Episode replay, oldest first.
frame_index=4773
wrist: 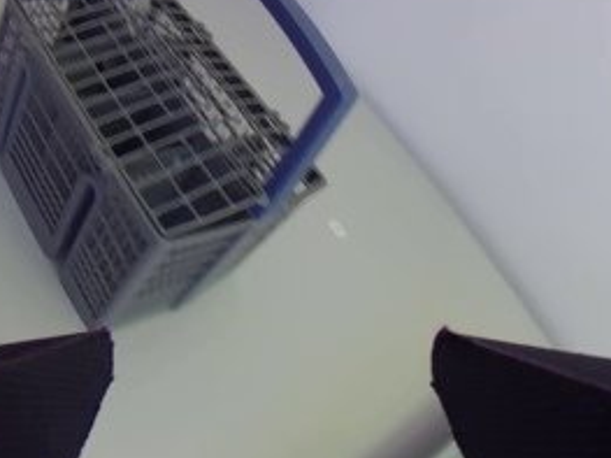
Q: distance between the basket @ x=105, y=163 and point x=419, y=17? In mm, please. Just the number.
600
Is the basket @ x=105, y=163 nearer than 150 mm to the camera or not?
no
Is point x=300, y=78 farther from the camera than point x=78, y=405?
yes
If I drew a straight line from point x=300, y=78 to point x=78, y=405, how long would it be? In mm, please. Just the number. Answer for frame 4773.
664
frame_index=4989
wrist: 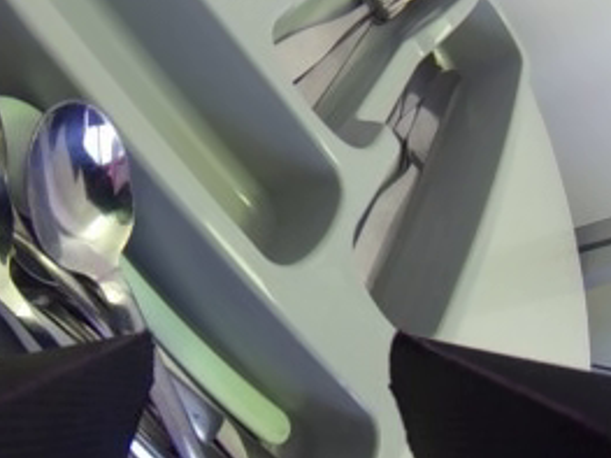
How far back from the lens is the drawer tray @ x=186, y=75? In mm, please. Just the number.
160
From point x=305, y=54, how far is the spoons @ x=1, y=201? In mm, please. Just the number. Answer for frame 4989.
171
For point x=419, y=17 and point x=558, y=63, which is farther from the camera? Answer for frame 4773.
point x=419, y=17
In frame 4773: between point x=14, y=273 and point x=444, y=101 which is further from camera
point x=444, y=101
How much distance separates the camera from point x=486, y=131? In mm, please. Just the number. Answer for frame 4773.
703
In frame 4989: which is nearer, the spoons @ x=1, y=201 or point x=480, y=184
spoons @ x=1, y=201
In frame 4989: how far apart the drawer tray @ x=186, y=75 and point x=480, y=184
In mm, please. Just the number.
150
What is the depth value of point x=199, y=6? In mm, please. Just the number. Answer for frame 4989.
144
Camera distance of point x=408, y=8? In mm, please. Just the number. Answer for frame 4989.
311
